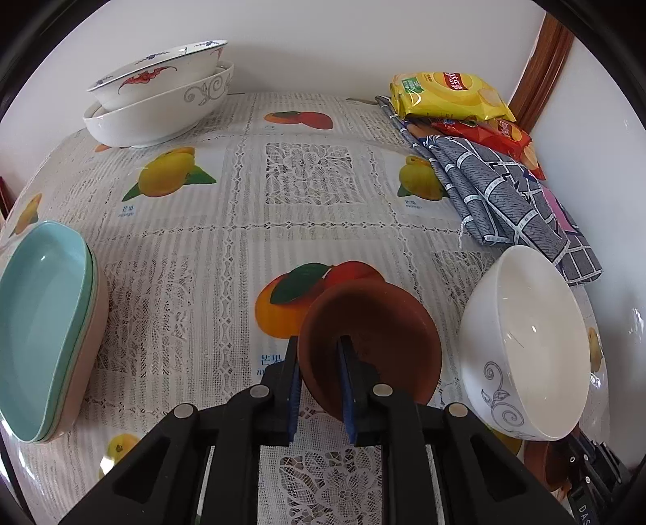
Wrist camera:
Input: Can you estimate how far point [315, 488] is from the fruit-print tablecloth located at [226, 250]? Round it.
Output: About 6 inches.
Input: What is the distance between the camera and point [264, 155]? Round it.
Output: About 8 inches.
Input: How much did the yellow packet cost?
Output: I can't tell from the photo.
Input: Tell me if point [216, 359] is nearer to the camera than 2.2 inches.
Output: No.
Input: Which is nearest the camera out of point [412, 251] and the fruit-print tablecloth located at [226, 250]?
Output: The fruit-print tablecloth located at [226, 250].
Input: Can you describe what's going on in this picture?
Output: A black gripper reaches over a table covered with a fruit-patterned cloth, with a brown bowl right by its jaws. White bowls sit at the back left and on the right, and a stack of pastel rectangular dishes is on the left. A folded patterned cloth with a yellow packet and a red packet lies at the back right.
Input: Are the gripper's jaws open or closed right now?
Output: They're open.
